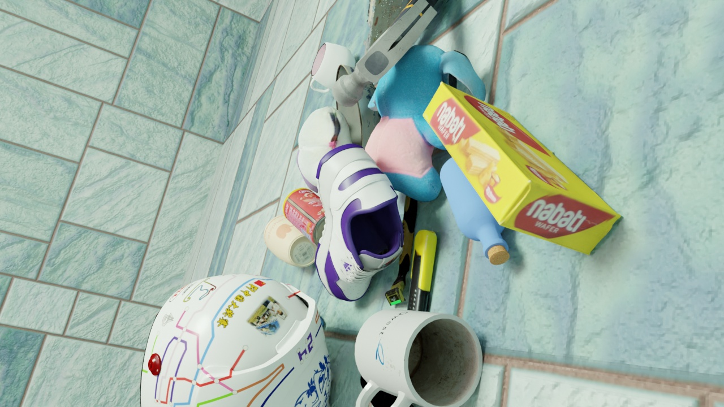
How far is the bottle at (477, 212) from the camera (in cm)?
50.5
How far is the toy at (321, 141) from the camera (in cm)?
86.7
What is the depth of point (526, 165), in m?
0.434
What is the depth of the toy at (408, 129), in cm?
66.0
